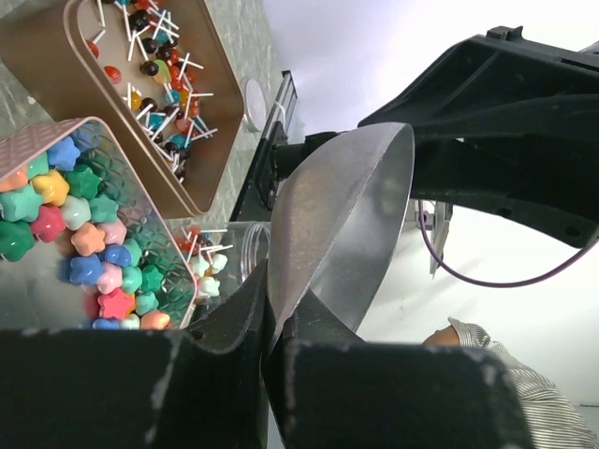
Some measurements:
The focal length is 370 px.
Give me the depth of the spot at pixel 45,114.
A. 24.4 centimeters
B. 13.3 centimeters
A. 24.4 centimeters
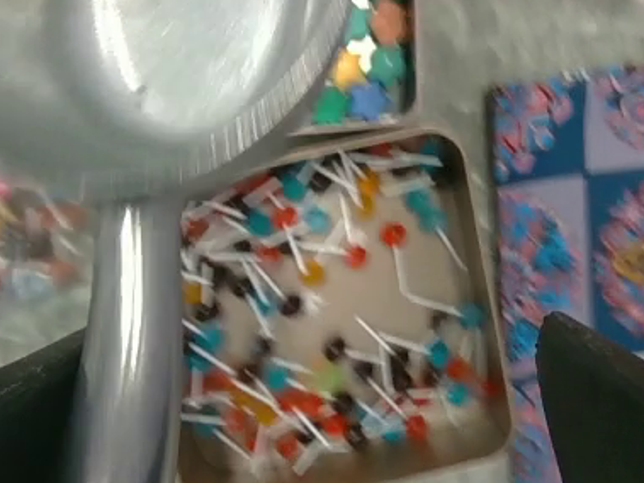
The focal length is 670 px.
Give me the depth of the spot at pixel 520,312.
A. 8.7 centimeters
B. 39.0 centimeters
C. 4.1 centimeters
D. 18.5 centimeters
B. 39.0 centimeters
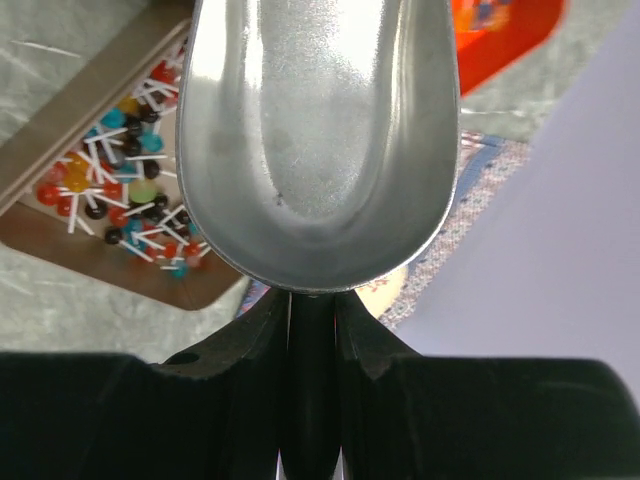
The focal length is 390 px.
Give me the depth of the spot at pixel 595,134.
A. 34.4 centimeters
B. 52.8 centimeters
B. 52.8 centimeters
